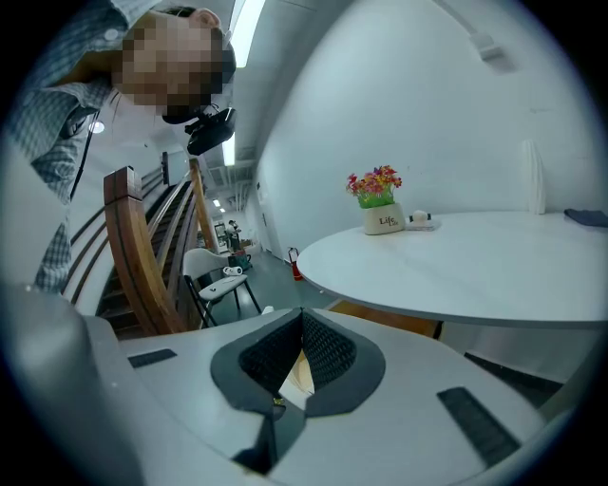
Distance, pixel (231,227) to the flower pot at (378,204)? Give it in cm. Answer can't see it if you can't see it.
425
